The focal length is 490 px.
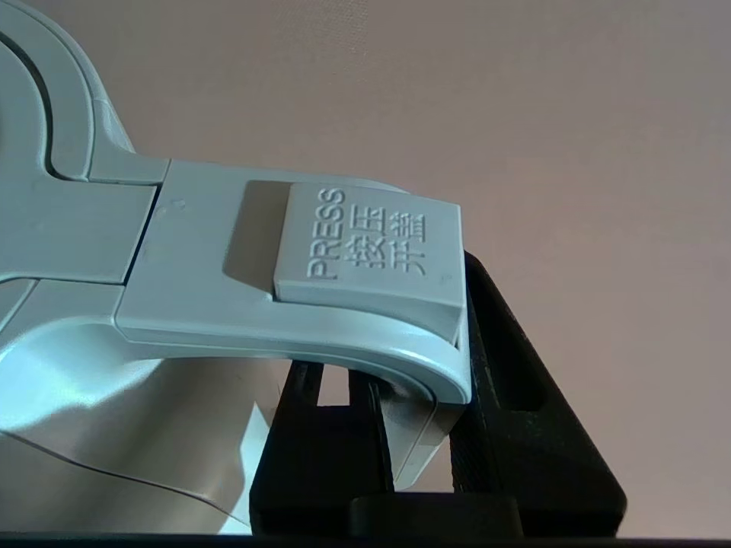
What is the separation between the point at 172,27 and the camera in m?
0.24

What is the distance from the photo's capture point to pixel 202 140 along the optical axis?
292 millimetres

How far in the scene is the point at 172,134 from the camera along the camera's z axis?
29.2cm

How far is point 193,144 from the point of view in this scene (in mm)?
294
